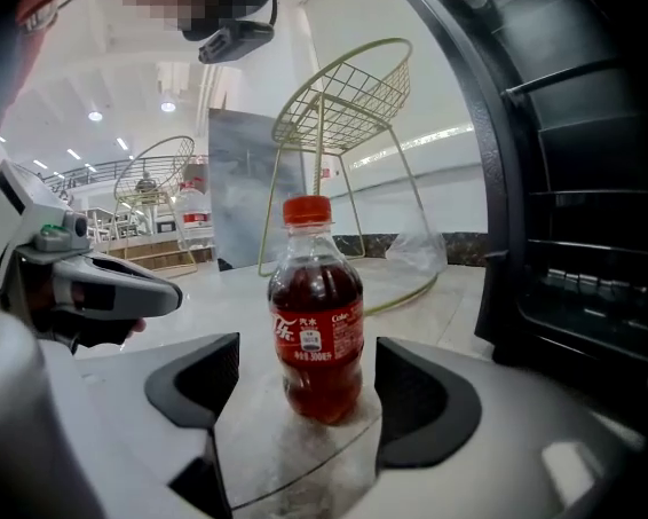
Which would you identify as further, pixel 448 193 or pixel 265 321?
pixel 448 193

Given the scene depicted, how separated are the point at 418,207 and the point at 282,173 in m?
0.679

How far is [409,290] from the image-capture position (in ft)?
1.121

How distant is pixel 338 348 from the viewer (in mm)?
85

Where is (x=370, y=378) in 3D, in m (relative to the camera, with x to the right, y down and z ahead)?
(0.046, 0.112, 0.145)

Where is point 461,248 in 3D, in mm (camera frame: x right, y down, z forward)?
(405, -30, 444)

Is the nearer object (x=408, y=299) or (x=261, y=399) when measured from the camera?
(x=261, y=399)

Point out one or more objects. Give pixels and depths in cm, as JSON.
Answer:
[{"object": "standing soda bottle", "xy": [314, 297], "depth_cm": 8.2}]

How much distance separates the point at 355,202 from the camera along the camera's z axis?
0.724 meters

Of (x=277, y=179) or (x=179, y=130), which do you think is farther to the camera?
(x=179, y=130)

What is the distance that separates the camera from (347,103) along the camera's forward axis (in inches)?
11.97

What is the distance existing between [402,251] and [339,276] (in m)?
0.397

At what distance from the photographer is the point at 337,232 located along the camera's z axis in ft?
2.755

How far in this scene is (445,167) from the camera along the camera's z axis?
42.3cm

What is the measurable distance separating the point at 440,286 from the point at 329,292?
358 mm

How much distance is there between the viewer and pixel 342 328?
0.279ft

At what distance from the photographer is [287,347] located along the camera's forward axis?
0.284 feet

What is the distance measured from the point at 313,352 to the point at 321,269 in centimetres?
4.3
